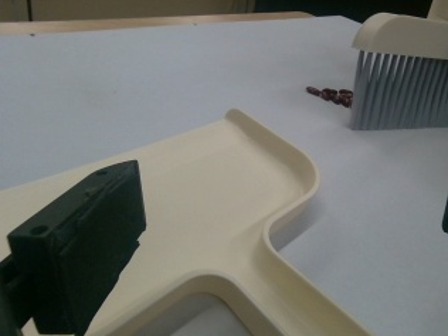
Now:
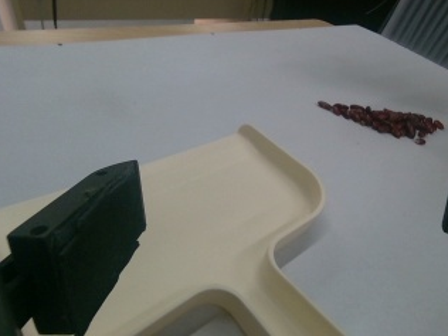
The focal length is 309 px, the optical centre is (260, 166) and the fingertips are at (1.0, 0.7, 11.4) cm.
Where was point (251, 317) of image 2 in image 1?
[248, 301]
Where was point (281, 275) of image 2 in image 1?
[279, 258]
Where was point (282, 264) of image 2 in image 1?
[279, 247]
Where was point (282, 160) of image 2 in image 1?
[273, 143]
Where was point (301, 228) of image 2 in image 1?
[296, 210]
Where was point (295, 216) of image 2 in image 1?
[289, 198]
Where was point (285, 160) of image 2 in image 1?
[276, 143]
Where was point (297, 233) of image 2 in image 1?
[292, 214]
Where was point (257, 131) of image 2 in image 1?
[246, 115]
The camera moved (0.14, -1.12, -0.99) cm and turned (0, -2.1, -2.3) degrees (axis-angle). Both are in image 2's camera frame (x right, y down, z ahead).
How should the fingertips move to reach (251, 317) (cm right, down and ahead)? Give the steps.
Same point in image 1: (248, 301)
Lens distortion: small
Corrected for the turn = (248, 301) rotated by (0, 2.1, 2.3) degrees = (254, 300)
Disparity in y = 300 - 317 = -17 px
Pixels from centre = 300 - 166 = 134 px
Depth = (focal length * move down - pixels from centre * move ahead) / disparity = (309 * (-1.12) - 134 * (-0.99)) / (-17) = (-346.08 - (-132.66)) / (-17) = -213.42 / (-17) = 12.6 cm
Right of the camera = (x - centre x) * depth / focal length = (251 - 260) * 12.6 / 309 = -0.4 cm
Down from the camera = (y - centre y) * depth / focal length = (317 - 166) * 12.6 / 309 = 6.2 cm
From the fingertips = (right, down, depth) - fingertips = (-0.4, 6.2, 12.6) - (1.0, 0.7, 11.4) = (-1.4, 5.5, 1.2) cm
Would the fingertips close on that exact spot? no
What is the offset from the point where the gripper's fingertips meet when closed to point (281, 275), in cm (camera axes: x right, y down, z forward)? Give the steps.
Same point in image 1: (279, 258)
Lens distortion: small
Corrected for the turn = (279, 258) rotated by (0, 2.1, 2.3) degrees = (287, 259)
Disparity in y = 259 - 275 = -16 px
Pixels from centre = 259 - 166 = 93 px
Depth = (focal length * move down - pixels from centre * move ahead) / disparity = (309 * (-1.12) - 93 * (-0.99)) / (-16) = (-346.08 - (-92.07)) / (-16) = -254.01 / (-16) = 15.9 cm
Right of the camera = (x - centre x) * depth / focal length = (281 - 260) * 15.9 / 309 = 1.1 cm
Down from the camera = (y - centre y) * depth / focal length = (275 - 166) * 15.9 / 309 = 5.6 cm
From the fingertips = (right, down, depth) - fingertips = (1.1, 5.6, 15.9) - (1.0, 0.7, 11.4) = (0.1, 4.9, 4.5) cm
Would the fingertips close on that exact spot? no
